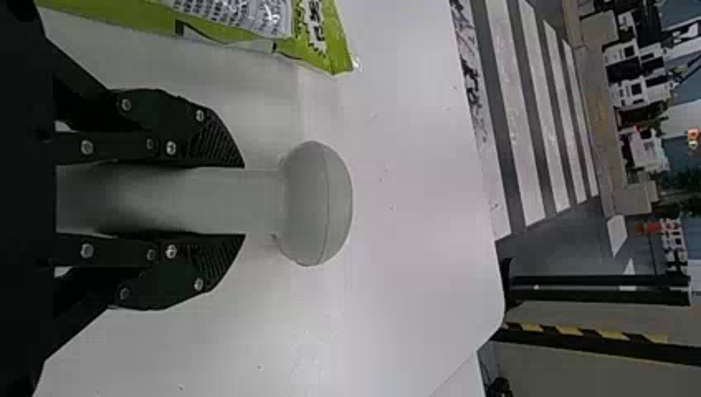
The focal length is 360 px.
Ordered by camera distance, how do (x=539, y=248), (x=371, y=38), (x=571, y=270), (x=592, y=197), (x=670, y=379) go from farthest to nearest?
(x=592, y=197)
(x=571, y=270)
(x=539, y=248)
(x=670, y=379)
(x=371, y=38)

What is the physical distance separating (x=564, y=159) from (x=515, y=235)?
2010 mm

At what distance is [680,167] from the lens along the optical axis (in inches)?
426.68

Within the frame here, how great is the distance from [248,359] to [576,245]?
175.22 inches

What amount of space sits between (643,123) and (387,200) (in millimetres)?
9791

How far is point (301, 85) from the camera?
27.6 cm

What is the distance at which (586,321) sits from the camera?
193.5 centimetres

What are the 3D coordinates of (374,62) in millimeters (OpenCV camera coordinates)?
(18, -132, 350)

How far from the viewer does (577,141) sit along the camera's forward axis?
469.0cm

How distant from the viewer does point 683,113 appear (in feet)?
35.261

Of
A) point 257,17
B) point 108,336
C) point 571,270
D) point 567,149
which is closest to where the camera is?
point 108,336

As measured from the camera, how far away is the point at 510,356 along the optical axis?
208.4cm

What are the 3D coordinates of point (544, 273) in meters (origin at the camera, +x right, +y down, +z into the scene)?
(1.581, 0.645, 2.994)

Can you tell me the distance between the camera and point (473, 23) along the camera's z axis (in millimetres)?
2605

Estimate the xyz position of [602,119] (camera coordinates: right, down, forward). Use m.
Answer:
(4.071, -1.273, 5.883)

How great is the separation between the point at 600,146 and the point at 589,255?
88.40 inches

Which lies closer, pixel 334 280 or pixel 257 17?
pixel 257 17

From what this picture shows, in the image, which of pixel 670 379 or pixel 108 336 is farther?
pixel 670 379

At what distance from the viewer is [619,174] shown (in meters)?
6.037

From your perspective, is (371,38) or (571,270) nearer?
(371,38)

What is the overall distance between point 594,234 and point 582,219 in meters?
0.566

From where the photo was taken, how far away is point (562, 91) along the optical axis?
4499 mm

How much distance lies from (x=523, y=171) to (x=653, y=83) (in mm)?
6914
